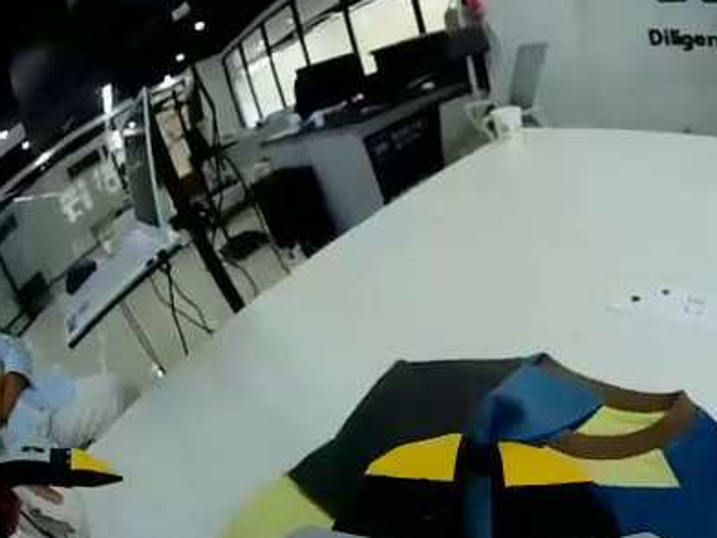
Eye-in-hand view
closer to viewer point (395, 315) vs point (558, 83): point (395, 315)
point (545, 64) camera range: 1940 millimetres
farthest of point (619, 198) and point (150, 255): point (150, 255)
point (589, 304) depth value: 318 millimetres
